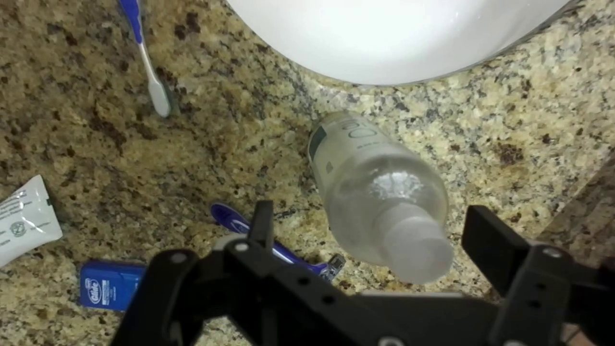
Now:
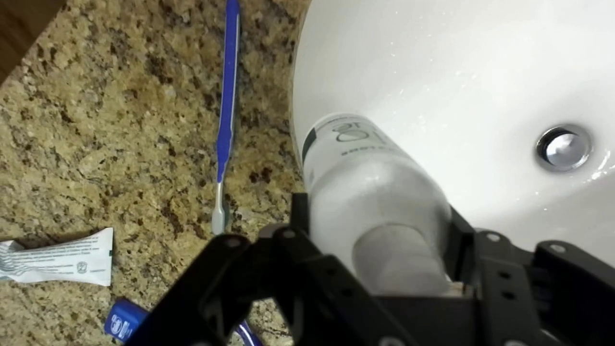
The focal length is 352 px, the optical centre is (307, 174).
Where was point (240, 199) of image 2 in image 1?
[175, 68]
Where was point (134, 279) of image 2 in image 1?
[94, 230]
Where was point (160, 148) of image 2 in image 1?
[55, 41]
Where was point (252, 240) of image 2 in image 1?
[209, 114]
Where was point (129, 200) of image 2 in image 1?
[45, 129]
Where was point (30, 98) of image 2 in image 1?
out of view
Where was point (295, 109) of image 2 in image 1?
out of view
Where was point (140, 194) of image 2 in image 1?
[55, 114]
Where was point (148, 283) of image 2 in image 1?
[112, 227]
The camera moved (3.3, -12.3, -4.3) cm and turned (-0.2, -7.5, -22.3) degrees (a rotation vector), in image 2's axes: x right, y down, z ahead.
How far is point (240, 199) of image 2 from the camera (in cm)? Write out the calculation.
Same point in image 1: (175, 68)
Lens distortion: small
Corrected for the turn = (175, 68) rotated by (0.2, 7.5, 22.3) degrees = (272, 38)
Disparity in y = 38 - 199 = -161 px
Pixels from centre = 38 - 174 = -136 px
Depth = (focal length * move down - pixels from centre * move ahead) / disparity = (352 * (-12.3) - (-136) * (-4.3)) / (-161) = (-4329.6 - 584.8) / (-161) = -4914.4 / (-161) = 30.5 cm
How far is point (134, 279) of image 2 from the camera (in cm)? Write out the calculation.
Same point in image 1: (94, 230)
Lens distortion: small
Corrected for the turn = (94, 230) rotated by (0.2, 7.5, 22.3) degrees = (147, 154)
Disparity in y = 154 - 279 = -125 px
Pixels from centre = 154 - 174 = -20 px
Depth = (focal length * move down - pixels from centre * move ahead) / disparity = (352 * (-12.3) - (-20) * (-4.3)) / (-125) = (-4329.6 - 86) / (-125) = -4415.6 / (-125) = 35.3 cm
